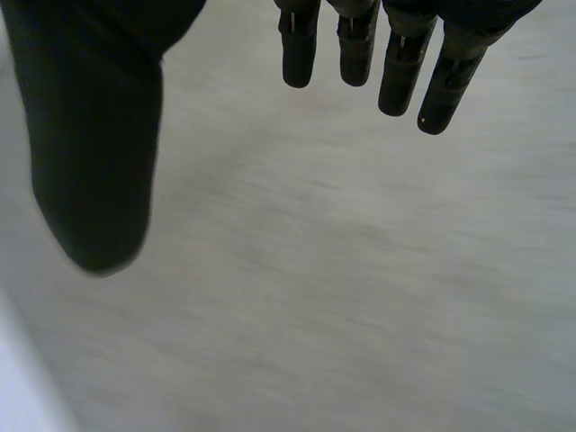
Operator: Find the distance between point [121, 323] and the camera. Measure in inches.
Robot: Close to 23.0 inches.
Operator: Estimate the camera's range to point [506, 308]. Measure in inches.
Robot: Its depth is about 22.3 inches.
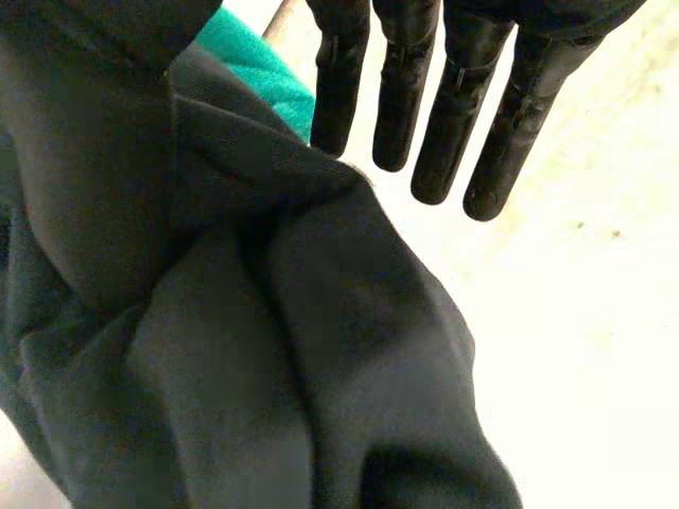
Operator: Find the distance between point [611, 158] and the camera. Measure in inches.
Robot: Close to 19.7 inches.
Operator: Estimate the camera's range to point [660, 355]. Measure in inches.
Robot: Its depth is about 18.3 inches.
